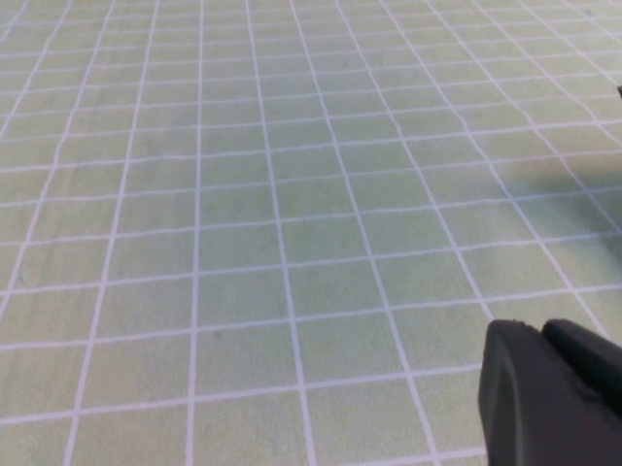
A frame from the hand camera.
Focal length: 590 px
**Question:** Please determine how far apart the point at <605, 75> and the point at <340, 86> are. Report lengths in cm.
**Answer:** 21.3 centimetres

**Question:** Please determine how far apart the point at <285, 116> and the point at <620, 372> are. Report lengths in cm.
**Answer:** 38.1 centimetres

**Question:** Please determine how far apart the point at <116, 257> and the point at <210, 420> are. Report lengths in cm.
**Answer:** 12.3 centimetres

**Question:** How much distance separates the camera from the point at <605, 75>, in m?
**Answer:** 0.477 metres

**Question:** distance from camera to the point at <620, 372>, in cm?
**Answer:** 8.7 centimetres

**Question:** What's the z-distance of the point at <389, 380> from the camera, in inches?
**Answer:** 10.1 inches

